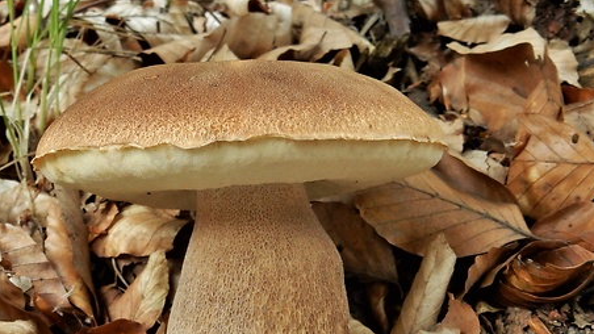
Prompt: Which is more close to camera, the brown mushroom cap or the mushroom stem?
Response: brown mushroom cap

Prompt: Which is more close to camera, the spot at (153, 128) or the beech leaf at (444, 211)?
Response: spot at (153, 128)

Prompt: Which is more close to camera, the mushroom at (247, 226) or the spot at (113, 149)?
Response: spot at (113, 149)

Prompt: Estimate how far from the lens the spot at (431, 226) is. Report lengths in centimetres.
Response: 36.9

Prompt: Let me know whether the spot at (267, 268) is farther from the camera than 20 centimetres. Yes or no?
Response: Yes

